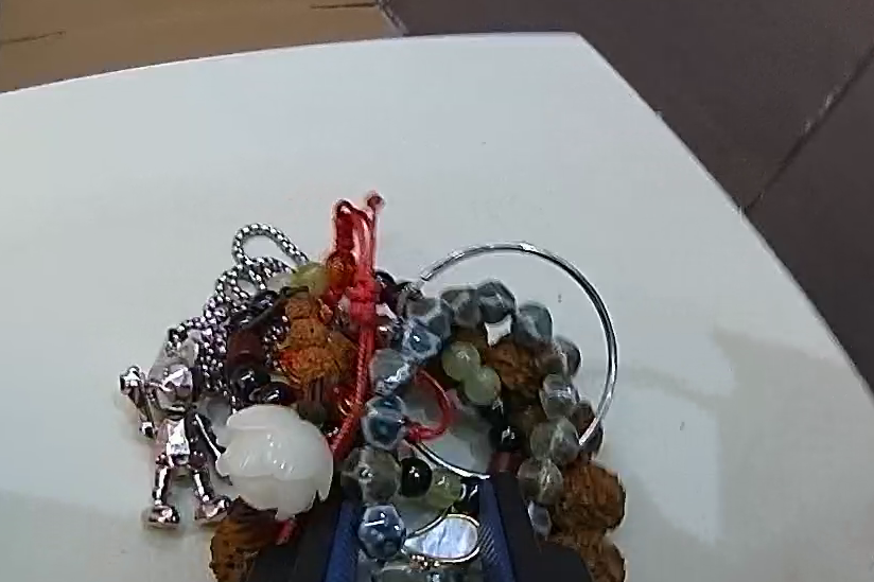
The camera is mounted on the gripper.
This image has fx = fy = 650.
Determine the 3D coordinates of the white flower bead in the camera frame, defined as x right, y down, z forward, and express them in mm. (-21, 21, 97)
How is the figure pendant positioned relative to the camera? Give its x, y, z in mm, where the axes are x right, y down, z forward. (-48, 23, 126)
